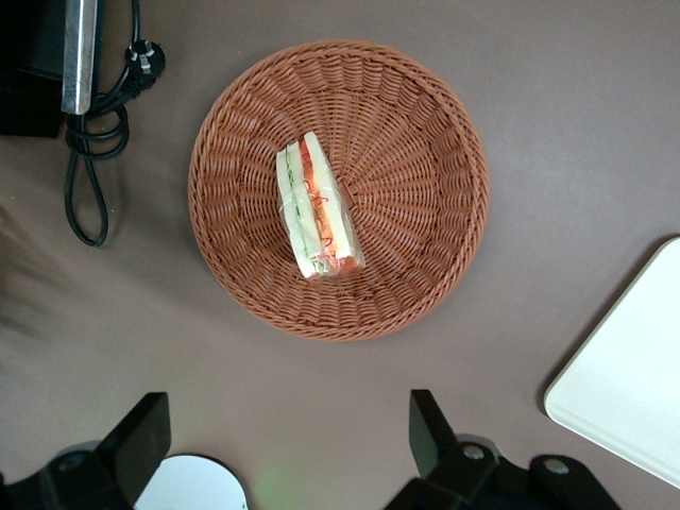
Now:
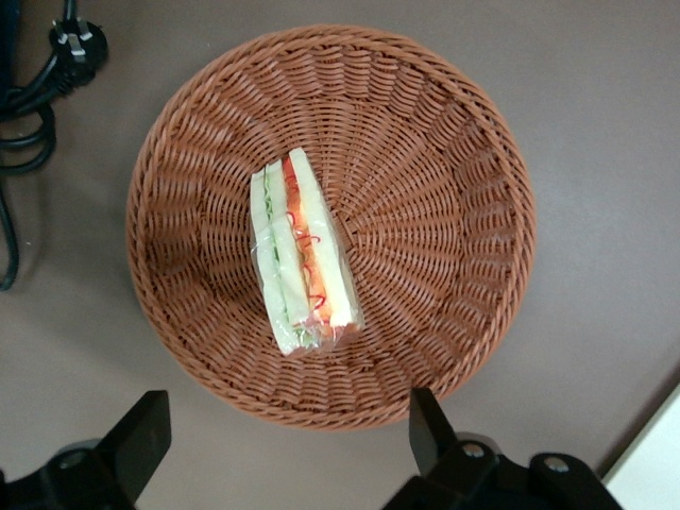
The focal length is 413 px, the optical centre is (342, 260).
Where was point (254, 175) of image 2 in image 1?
[278, 153]
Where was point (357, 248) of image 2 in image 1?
[357, 206]
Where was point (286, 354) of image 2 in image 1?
[306, 280]
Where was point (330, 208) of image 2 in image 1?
[336, 176]
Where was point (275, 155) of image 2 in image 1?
[294, 137]
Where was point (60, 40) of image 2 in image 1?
[132, 58]
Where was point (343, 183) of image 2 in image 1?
[345, 156]
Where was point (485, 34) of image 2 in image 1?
[453, 33]
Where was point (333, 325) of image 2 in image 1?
[337, 257]
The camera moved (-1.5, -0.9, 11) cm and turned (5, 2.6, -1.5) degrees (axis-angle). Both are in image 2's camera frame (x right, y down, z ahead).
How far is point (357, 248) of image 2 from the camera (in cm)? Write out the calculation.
Same point in image 1: (357, 206)
Lens distortion: small
Without the rotation = (357, 206) rotated by (-5, -2.6, 1.5) degrees = (339, 243)
Shift in x = 339 - 357 = -18 px
Pixels from centre = 339 - 342 = -3 px
Depth = (focal length * move right - pixels from centre * move ahead) / shift = (413 * (-1.5) - (-3) * 11) / (-18) = (-619.5 - (-33)) / (-18) = -586.5 / (-18) = 32.6 cm
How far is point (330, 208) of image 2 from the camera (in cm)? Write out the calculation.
Same point in image 1: (336, 176)
Lens distortion: small
Without the rotation = (336, 176) rotated by (-5, -2.6, 1.5) degrees = (319, 213)
Shift in x = 319 - 330 = -11 px
Pixels from centre = 319 - 342 = -23 px
Depth = (focal length * move right - pixels from centre * move ahead) / shift = (413 * (-1.5) - (-23) * 11) / (-11) = (-619.5 - (-253)) / (-11) = -366.5 / (-11) = 33.3 cm
